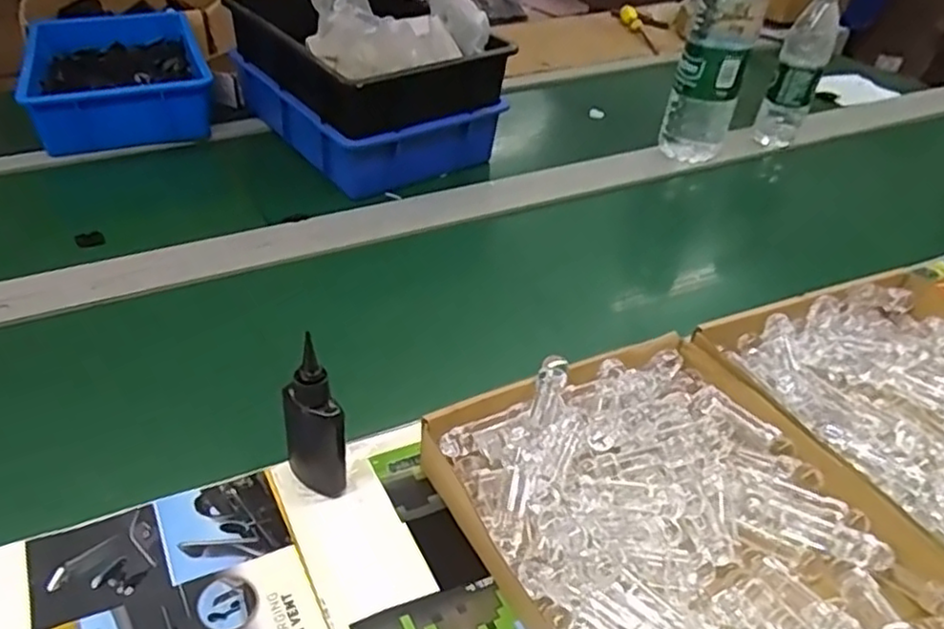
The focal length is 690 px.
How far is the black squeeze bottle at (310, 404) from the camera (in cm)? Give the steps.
Opposite edges: (306, 331), (323, 497)
Actual size ≈ 12.7 cm
Size in the image = √((323 - 306)² + (497 - 331)²) = 167 px
Distance = focal length × actual size / size in the image = 690 × 12.7 / 167 = 52.5 cm
